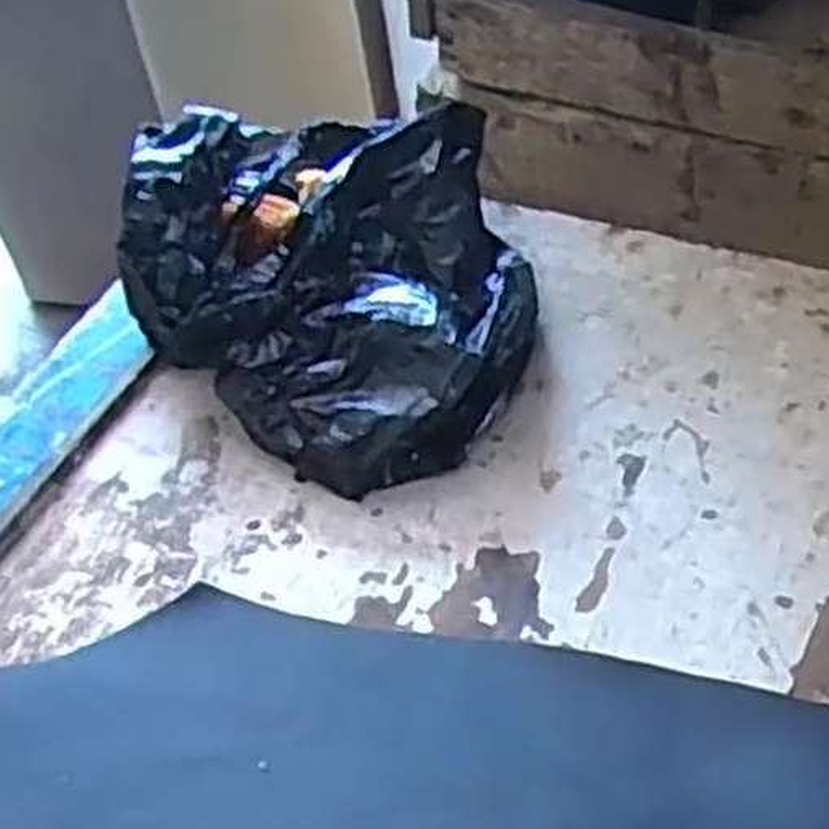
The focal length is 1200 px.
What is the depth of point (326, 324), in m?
0.51
